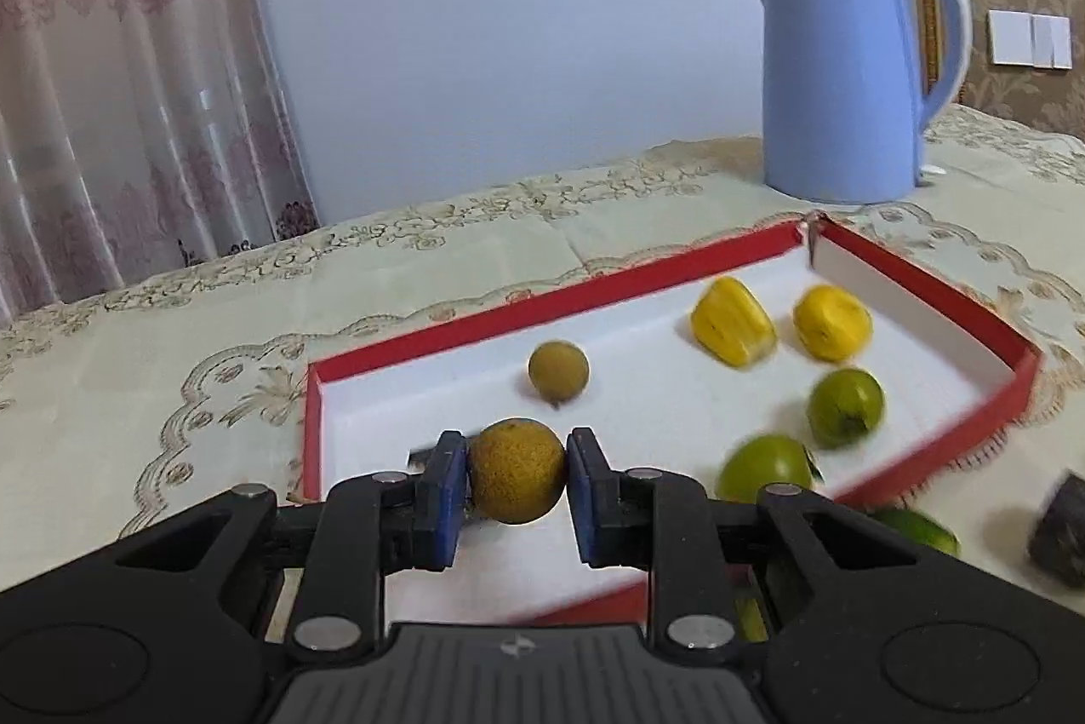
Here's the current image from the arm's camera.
Would moving the blue kettle rightward in the camera view bring it horizontally closer to the small brown round fruit at <556, 366>?

no

If I'm looking into the lens and want the small brown round fruit at <556, 366> moved next to the blue kettle, do I move it to my right or left?

left

Would it be wrong to call the small brown round fruit at <556, 366> the smaller one compared with the blue kettle?

no

Set down on a tray, which would leave more free space on it, the small brown round fruit at <556, 366> or the blue kettle?

the small brown round fruit

If the small brown round fruit at <556, 366> gets picked up only if it is not farther from the camera than the blue kettle, does the small brown round fruit at <556, 366> get picked up?

yes

